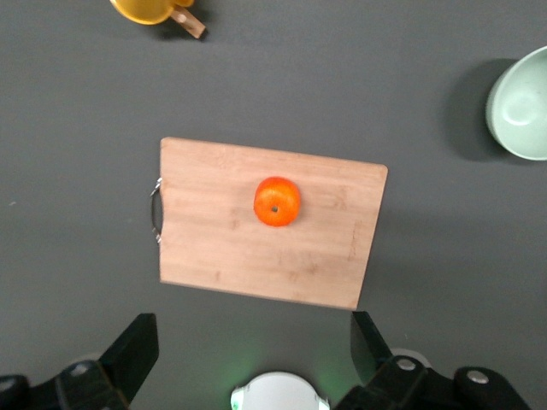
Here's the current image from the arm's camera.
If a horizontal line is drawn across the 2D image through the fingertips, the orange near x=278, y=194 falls above it.
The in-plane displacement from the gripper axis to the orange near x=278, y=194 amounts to 1.3 cm to the right and 5.7 cm up.
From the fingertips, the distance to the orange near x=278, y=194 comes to 28.8 cm.
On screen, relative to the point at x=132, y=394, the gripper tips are higher.
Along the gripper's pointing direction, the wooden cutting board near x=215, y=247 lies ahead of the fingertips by 36.4 cm.
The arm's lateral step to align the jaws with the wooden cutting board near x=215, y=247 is 8.7 cm to the left.
